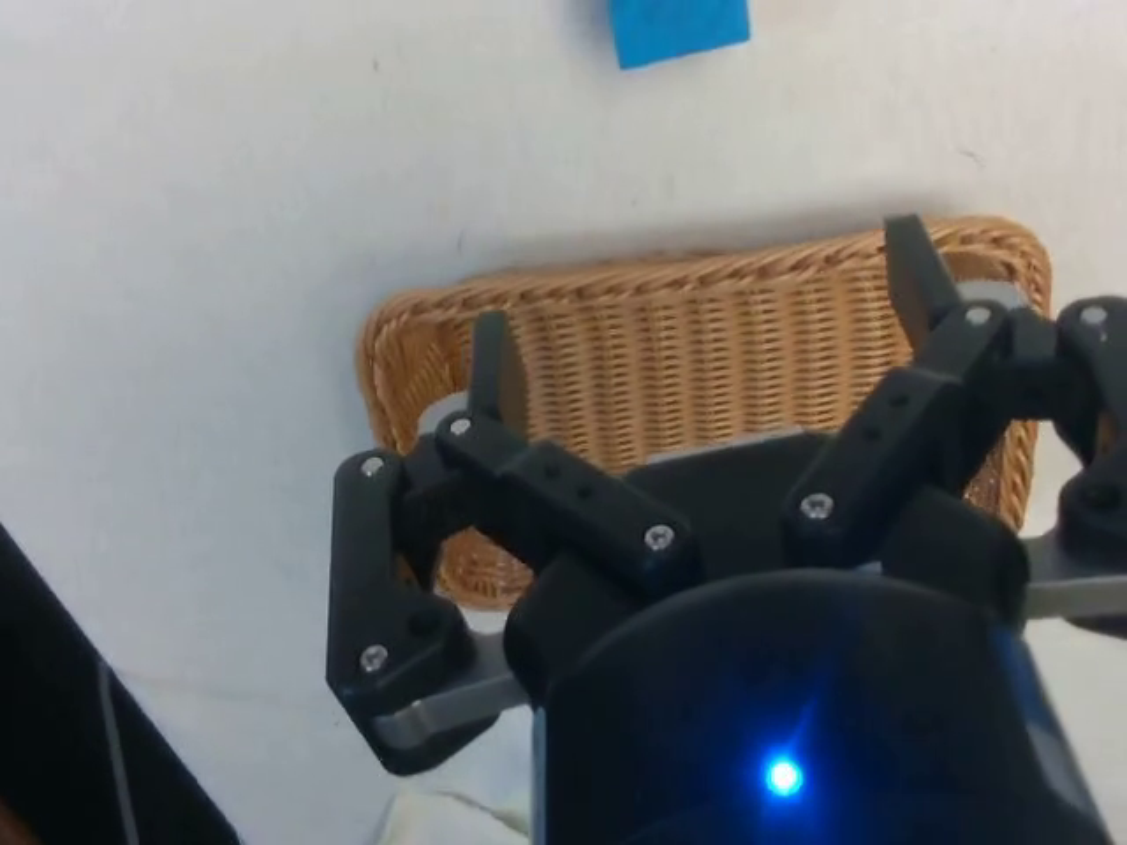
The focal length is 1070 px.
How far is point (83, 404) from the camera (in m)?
0.562
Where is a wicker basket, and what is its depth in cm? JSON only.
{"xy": [655, 356], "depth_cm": 52.2}
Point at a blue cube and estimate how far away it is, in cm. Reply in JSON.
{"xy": [655, 30], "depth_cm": 38.6}
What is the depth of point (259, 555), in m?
0.630
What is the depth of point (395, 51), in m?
0.444
